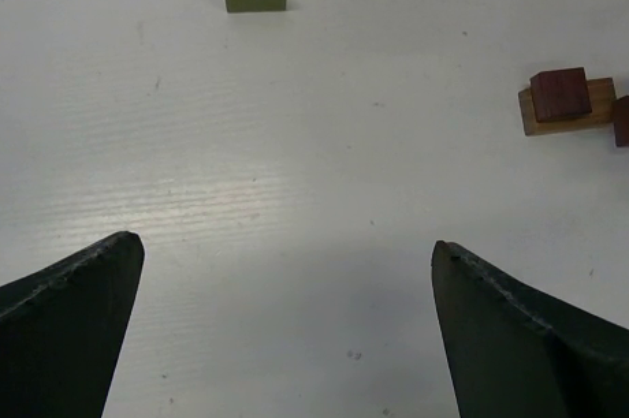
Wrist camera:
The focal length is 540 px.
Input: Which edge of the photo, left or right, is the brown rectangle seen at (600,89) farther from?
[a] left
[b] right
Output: a
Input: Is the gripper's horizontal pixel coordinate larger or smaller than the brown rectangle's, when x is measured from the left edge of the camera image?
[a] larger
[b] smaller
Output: b
